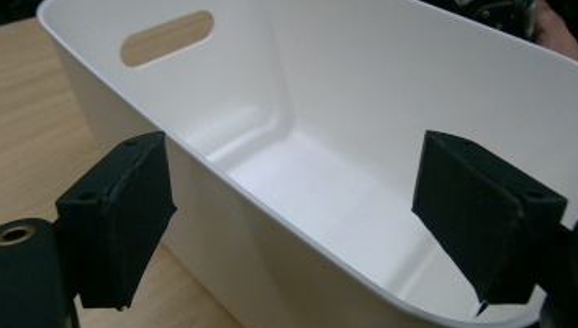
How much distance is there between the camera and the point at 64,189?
279 millimetres

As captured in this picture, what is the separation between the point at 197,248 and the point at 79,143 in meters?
0.20

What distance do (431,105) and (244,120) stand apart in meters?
0.17

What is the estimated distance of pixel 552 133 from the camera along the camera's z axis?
0.730 ft

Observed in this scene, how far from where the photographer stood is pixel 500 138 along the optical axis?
9.59 inches

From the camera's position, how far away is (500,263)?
7.8 cm

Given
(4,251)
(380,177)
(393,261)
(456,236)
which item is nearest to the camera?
(4,251)

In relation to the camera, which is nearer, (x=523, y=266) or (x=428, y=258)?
(x=523, y=266)

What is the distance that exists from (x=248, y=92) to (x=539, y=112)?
23.0 cm

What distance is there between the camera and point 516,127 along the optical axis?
0.23m

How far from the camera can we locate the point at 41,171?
290mm

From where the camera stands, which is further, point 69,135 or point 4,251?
point 69,135

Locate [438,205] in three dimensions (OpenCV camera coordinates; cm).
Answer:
(4.1, 1.1, 9.9)

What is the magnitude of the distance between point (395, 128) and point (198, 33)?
0.32m

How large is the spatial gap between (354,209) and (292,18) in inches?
6.77

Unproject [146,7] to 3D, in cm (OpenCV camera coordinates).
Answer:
(-10.7, -11.7, 26.0)

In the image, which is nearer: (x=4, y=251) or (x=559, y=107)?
(x=4, y=251)

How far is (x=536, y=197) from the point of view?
0.240 ft

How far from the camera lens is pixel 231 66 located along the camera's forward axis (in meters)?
0.33

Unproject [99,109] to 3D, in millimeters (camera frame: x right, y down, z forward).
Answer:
(-106, -30, 191)

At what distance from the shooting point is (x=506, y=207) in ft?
0.25

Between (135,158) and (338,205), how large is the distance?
22.2cm

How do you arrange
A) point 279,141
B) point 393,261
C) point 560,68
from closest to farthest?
point 560,68 → point 393,261 → point 279,141
